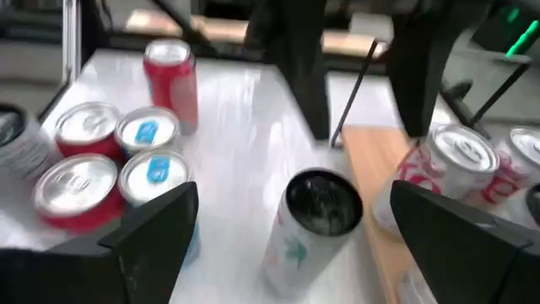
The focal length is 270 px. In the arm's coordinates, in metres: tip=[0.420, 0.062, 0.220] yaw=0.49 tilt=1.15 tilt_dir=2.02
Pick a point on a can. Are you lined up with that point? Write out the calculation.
Can: at (314, 221)
Going straight down, the gripper lands: below the picture
Gap right in the picture ~ 0.026 m
Gap up in the picture ~ 0.028 m
Picture right, in the arm's axes = (cos(yaw), sin(yaw)) = (cos(0.49), sin(0.49)) = (0.882, 0.471)
Picture up, in the arm's axes = (-sin(yaw), cos(yaw)) = (-0.471, 0.882)
Move = gap right * picture right + gap up * picture up = 0.026 * (0.882, 0.471) + 0.028 * (-0.471, 0.882) = (0.010, 0.037) m
New position = tip + move = (0.420, 0.062) + (0.010, 0.037) = (0.430, 0.099) m
Length of the move = sqrt(0.010**2 + 0.037**2) = 0.038 m
Lined up (within 0.02 m)? 0.038 >= 0.02, so no
